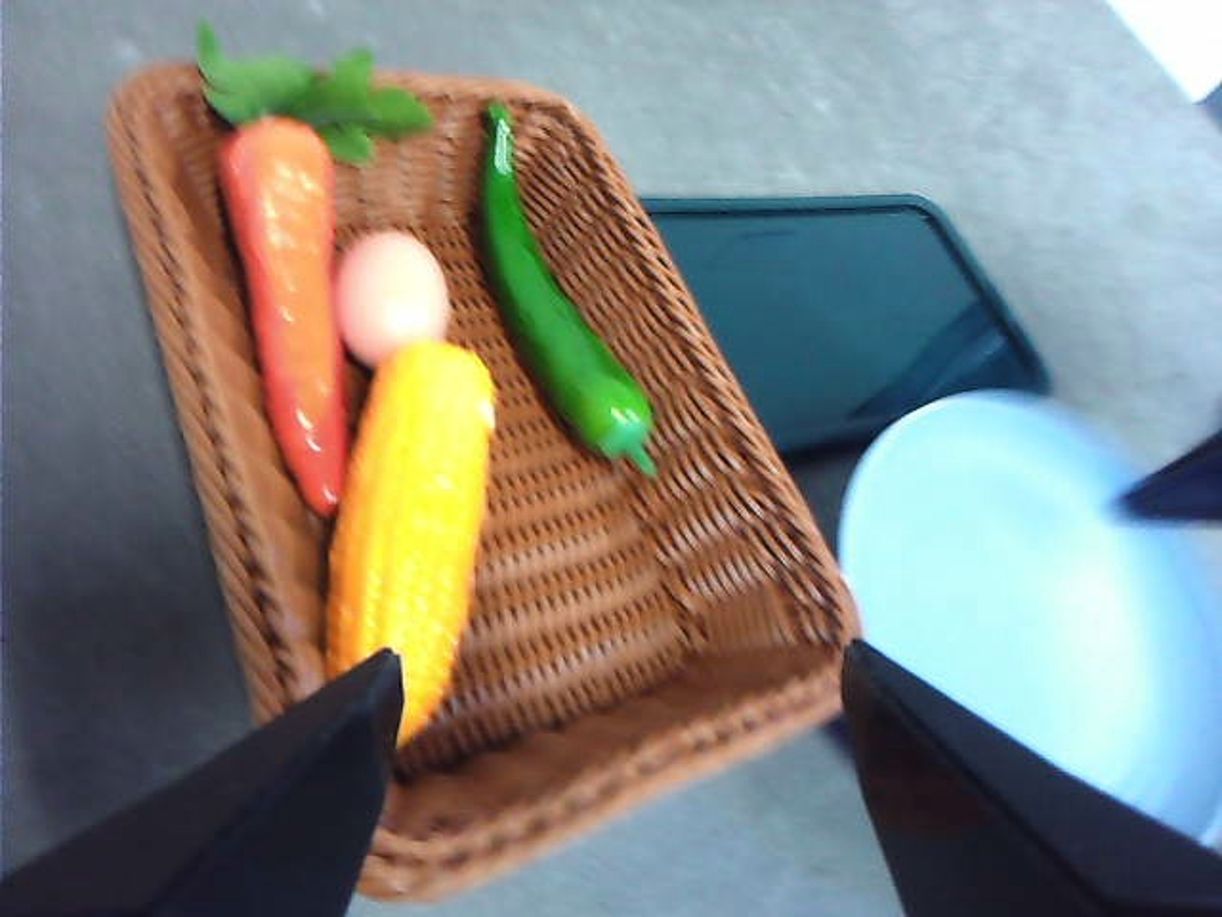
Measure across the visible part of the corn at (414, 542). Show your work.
Actual span ≈ 4.6 cm
Opposite edges: (335, 529), (476, 553)
Span in pixels = √((476 - 335)² + (553 - 529)²) = 143 px
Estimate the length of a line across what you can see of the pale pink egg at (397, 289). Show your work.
Actual span ≈ 4.4 cm
Opposite edges: (336, 315), (442, 270)
Span in pixels = √((442 - 336)² + (315 - 270)²) = 115 px
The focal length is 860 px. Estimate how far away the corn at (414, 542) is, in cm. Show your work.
Depth = focal length × actual span / span in pixels = 860 × 4.6 / 143 = 27.7 cm
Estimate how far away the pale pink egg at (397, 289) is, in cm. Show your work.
Depth = focal length × actual span / span in pixels = 860 × 4.4 / 115 = 32.9 cm
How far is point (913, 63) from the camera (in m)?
0.708
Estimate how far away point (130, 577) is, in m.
0.291
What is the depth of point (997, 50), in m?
0.787
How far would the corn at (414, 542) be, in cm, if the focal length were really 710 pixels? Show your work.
Depth = focal length × actual span / span in pixels = 710 × 4.6 / 143 = 22.8 cm
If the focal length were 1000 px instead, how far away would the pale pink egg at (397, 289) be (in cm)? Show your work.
Depth = focal length × actual span / span in pixels = 1000 × 4.4 / 115 = 38.3 cm
